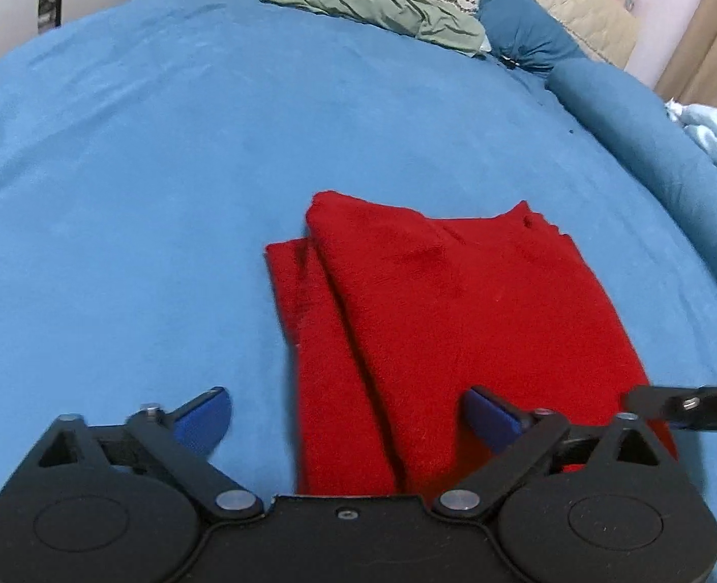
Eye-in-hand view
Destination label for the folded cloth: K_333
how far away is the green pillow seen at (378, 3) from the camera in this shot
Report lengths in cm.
76.9 centimetres
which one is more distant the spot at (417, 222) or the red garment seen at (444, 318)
The spot at (417, 222)
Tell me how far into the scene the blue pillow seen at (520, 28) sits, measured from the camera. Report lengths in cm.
97.7 centimetres
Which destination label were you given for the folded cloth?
K_333
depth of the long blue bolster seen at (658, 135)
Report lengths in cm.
57.0 centimetres
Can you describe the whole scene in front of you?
A folded red cloth lies on a wide surface covered in blue fabric, with my dark gripper at the bottom of the view. Farther back there are cushion-like items in green, blue and beige, and a long blue roll runs along the right side.
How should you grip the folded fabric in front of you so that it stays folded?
Pinch through all of its layers together and lift it slowly, keeping it level.
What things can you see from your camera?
I can see a folded red cloth, a blue sheet, a long blue bolster, green, blue and beige cushion-like items, some pale fabric at the right and my gripper.
